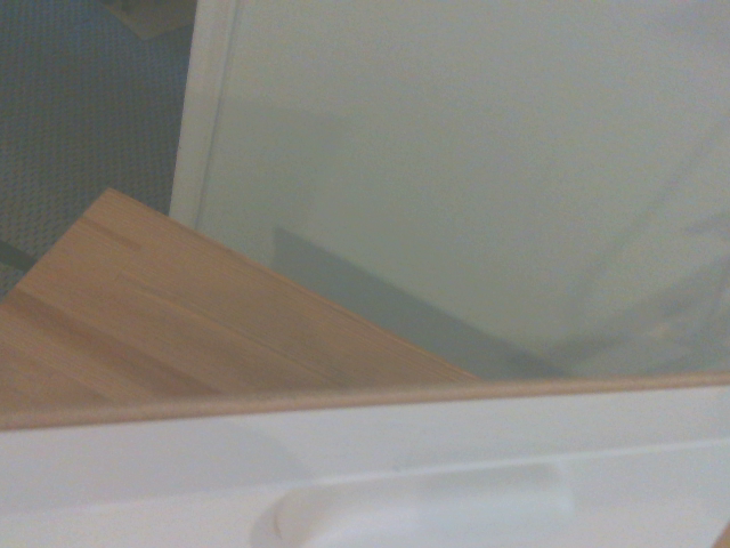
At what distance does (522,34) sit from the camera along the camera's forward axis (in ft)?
2.05

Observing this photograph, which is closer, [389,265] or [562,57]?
[562,57]

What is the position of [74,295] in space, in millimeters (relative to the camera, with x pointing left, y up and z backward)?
(233, -10, -565)

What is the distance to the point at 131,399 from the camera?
529 millimetres

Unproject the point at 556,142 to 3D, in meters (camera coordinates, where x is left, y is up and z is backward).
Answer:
(-0.189, 0.136, -0.675)

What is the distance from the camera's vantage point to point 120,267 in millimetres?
593

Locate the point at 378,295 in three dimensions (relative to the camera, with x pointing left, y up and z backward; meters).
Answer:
(-0.022, -0.017, -0.921)

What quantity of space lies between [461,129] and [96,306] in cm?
39.1

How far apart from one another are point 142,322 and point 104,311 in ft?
0.10

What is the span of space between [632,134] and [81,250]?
1.643 ft

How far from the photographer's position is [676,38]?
57.3cm

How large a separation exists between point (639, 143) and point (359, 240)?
0.35 m

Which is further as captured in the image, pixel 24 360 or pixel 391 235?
pixel 391 235

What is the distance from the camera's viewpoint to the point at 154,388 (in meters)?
0.54

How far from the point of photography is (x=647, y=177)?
658mm

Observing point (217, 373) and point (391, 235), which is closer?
point (217, 373)

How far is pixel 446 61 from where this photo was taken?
0.67 metres

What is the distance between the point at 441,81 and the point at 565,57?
12.1 cm

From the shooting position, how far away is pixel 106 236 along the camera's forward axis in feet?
1.99

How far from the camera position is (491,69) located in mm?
656
